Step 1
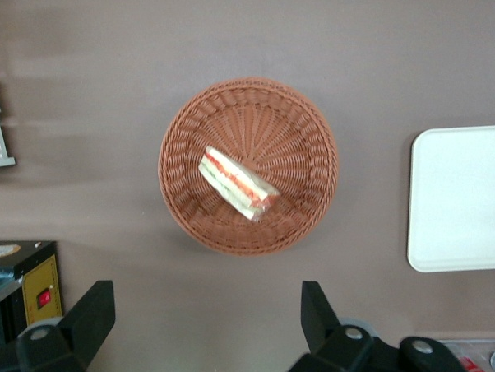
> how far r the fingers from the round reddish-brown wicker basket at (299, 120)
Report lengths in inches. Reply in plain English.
The gap is 16.4 in.
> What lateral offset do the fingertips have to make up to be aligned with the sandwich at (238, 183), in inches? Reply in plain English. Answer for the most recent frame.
Should be 0.8 in right.
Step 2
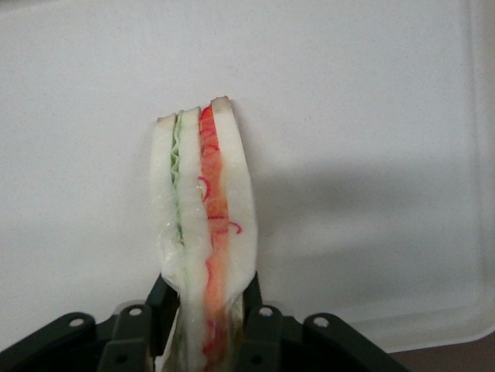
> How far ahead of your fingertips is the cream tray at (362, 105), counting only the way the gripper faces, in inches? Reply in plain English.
Around 1.8 in forward.
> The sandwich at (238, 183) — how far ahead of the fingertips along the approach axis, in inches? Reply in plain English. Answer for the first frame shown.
12.5 in more.
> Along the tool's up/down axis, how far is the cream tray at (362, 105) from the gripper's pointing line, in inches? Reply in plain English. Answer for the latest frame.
3.7 in up.
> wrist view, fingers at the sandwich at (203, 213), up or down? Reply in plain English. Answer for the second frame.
Move up in the image.
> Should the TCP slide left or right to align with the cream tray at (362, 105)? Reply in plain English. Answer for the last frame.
Right, that's it.
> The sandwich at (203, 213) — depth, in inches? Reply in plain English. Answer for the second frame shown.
It's roughly 5.4 in from the lens.
